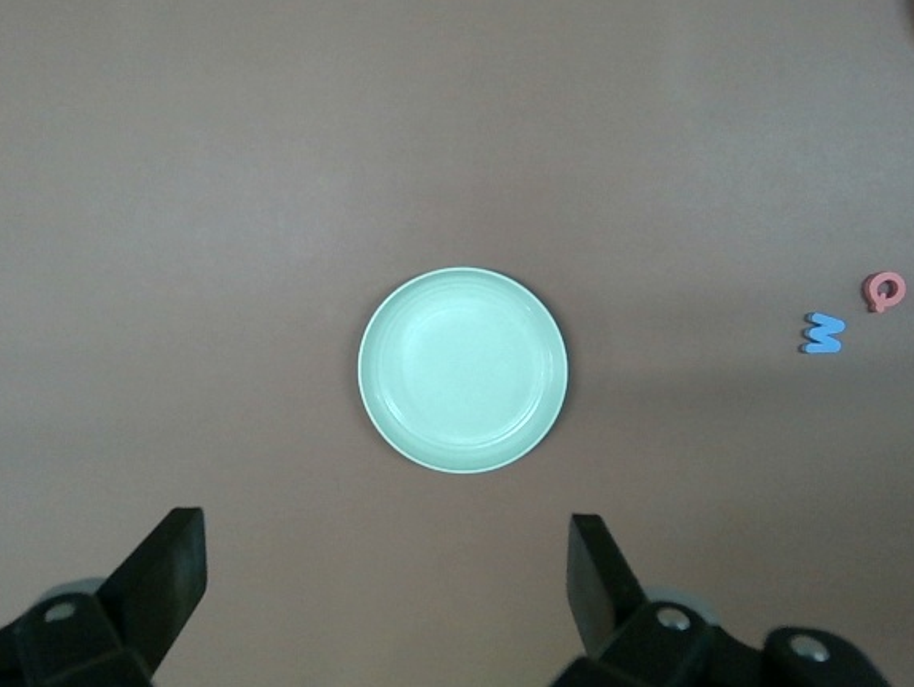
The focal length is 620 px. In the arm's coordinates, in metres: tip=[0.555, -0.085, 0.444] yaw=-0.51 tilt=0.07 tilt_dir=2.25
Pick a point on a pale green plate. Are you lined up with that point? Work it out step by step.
Pale green plate: at (462, 356)
Where the gripper would land: (447, 346)
Offset right in the picture ≈ 0.014 m
Offset up in the picture ≈ -0.009 m
Picture right, in the arm's axes = (cos(yaw), sin(yaw)) = (cos(-0.51), sin(-0.51)) = (0.873, -0.488)
Picture up, in the arm's axes = (-sin(yaw), cos(yaw)) = (0.488, 0.873)
Move = offset right × picture right + offset up × picture up = 0.014 × (0.873, -0.488) + (-0.009) × (0.488, 0.873) = (0.008, -0.015) m
New position = tip + move = (0.555, -0.085) + (0.008, -0.015) = (0.563, -0.100) m
Distance to move = √(0.008² + (-0.015)²) = 0.017 m
Lined up (within 0.02 m)? 0.017 < 0.02, so yes
